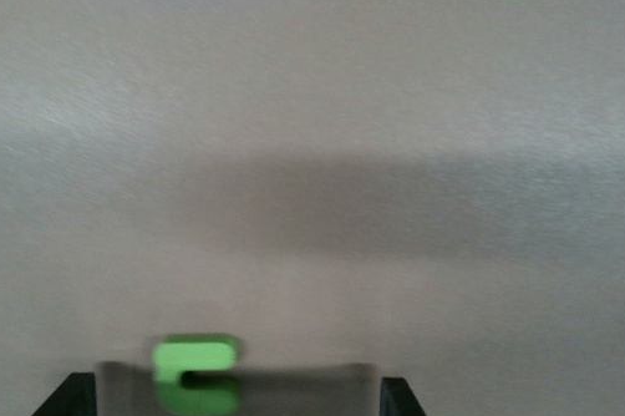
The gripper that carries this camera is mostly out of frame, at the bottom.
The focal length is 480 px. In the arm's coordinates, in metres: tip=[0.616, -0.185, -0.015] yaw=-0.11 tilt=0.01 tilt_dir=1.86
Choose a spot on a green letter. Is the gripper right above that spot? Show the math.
Green letter: pixel (197, 355)
Spot straight below the gripper: (238, 399)
Offset right in the image ≈ -0.011 m
Offset up in the image ≈ 0.022 m
Image right, in the arm's axes = (cos(yaw), sin(yaw)) = (cos(-0.11), sin(-0.11)) = (0.994, -0.110)
Image up, in the arm's axes = (-sin(yaw), cos(yaw)) = (0.110, 0.994)
Move = offset right × image right + offset up × image up = -0.011 × (0.994, -0.110) + 0.022 × (0.110, 0.994) = (-0.009, 0.023) m
New position = tip + move = (0.616, -0.185) + (-0.009, 0.023) = (0.607, -0.162) m
Length of the move = √((-0.009)² + 0.023²) = 0.025 m
Lined up (within 0.02 m)? 0.025 ≥ 0.02, so no
